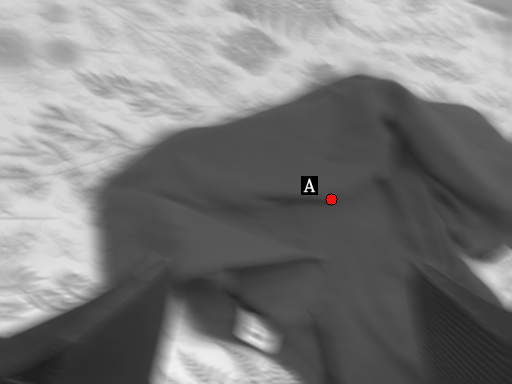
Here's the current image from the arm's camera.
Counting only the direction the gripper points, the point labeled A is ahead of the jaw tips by 25 centimetres.
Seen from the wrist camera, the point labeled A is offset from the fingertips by 4 centimetres right.
